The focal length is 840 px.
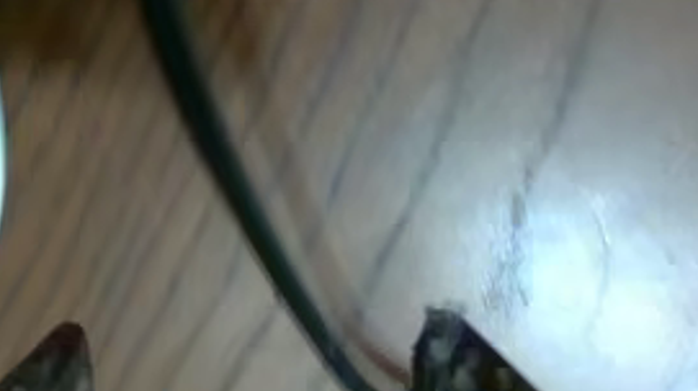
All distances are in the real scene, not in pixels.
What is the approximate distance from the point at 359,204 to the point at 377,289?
0.055ft

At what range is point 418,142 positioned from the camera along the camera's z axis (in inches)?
5.56

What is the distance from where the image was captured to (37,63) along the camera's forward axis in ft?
0.418

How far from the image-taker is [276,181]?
0.462 ft

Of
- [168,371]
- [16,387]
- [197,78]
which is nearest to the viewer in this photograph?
[16,387]

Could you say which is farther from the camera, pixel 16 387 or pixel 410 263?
pixel 410 263

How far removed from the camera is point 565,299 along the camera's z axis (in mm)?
156

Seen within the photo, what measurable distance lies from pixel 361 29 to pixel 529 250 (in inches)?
1.95

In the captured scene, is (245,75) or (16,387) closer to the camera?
(16,387)

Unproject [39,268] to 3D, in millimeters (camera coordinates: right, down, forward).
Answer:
(-54, 13, 142)

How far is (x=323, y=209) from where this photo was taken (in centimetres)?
14.4

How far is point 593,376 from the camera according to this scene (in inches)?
6.44

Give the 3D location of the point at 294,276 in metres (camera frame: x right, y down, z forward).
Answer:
(-0.010, 0.014, 0.148)

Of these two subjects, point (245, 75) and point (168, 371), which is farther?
point (168, 371)

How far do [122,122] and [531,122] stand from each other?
0.221 ft

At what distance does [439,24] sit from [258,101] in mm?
31

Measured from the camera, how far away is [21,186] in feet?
0.444

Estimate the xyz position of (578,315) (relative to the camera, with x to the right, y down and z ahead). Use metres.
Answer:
(0.040, 0.021, 0.158)

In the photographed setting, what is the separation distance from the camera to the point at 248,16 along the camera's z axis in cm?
12.9

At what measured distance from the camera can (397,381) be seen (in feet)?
0.524

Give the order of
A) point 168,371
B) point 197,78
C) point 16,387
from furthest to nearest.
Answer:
point 168,371 > point 197,78 > point 16,387

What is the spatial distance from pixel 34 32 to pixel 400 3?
2.29 inches

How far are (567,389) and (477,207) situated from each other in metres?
0.042
